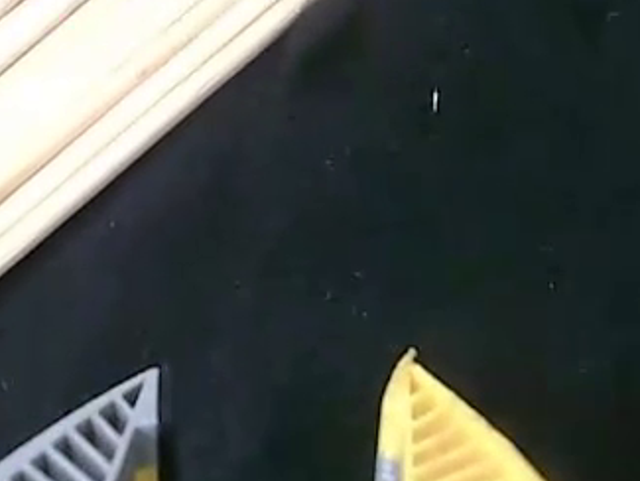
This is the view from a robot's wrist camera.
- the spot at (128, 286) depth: 16.7 centimetres
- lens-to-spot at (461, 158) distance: 17.7 centimetres
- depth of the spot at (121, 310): 16.5 centimetres
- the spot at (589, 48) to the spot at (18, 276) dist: 12.1 centimetres
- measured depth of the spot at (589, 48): 18.6 centimetres
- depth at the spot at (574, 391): 16.3 centimetres
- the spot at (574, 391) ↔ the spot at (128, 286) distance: 8.2 centimetres
